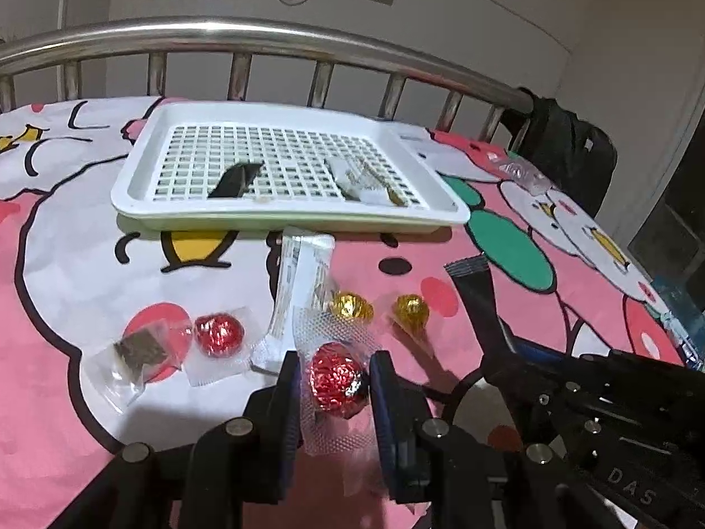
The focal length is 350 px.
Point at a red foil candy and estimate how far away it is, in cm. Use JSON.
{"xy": [336, 373], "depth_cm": 12.1}
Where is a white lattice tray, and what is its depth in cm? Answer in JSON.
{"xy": [186, 144], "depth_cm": 34.1}
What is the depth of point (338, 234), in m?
0.300
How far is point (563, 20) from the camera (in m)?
1.418
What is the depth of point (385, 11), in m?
1.282
